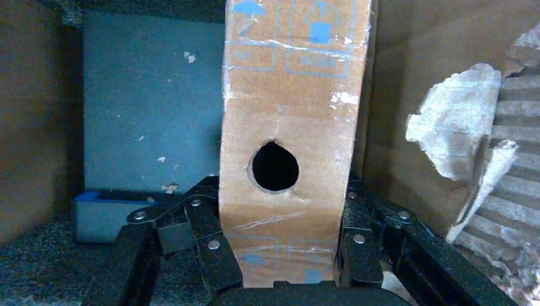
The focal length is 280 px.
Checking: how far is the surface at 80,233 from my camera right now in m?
About 0.236 m
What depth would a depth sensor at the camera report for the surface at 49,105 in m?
About 0.226 m
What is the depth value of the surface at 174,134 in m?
About 0.247 m
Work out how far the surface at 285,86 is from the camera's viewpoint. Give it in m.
About 0.097 m
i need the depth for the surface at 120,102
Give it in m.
About 0.239 m
